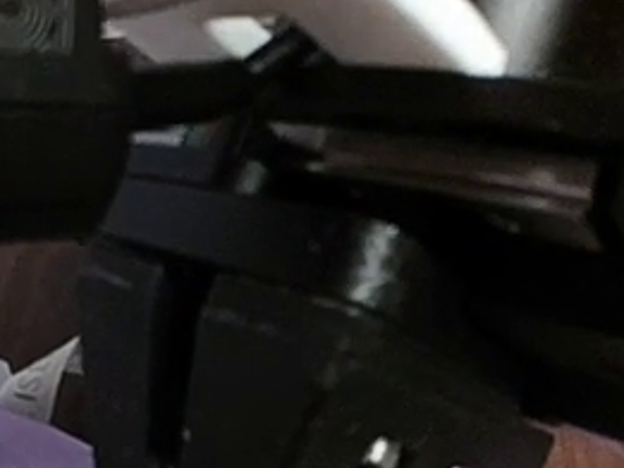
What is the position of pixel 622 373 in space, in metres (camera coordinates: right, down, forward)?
(0.039, 0.016, 0.094)

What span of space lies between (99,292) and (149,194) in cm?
1.5

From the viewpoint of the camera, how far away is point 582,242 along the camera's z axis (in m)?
0.078

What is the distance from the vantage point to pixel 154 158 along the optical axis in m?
0.106

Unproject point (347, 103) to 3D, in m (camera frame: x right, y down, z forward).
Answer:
(0.004, -0.014, 0.087)

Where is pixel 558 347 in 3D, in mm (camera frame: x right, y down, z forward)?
(30, 13, 94)

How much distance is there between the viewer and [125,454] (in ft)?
0.328

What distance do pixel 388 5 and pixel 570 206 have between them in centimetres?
2.6

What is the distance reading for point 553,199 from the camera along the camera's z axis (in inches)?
2.91

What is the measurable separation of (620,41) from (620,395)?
49mm

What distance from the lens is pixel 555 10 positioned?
0.099 meters

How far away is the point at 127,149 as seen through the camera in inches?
2.44

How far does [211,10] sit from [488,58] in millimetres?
32

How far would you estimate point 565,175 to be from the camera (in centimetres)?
7.3

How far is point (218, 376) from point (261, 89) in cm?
3.4

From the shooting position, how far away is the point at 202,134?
10.3 centimetres

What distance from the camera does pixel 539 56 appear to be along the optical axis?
0.098m
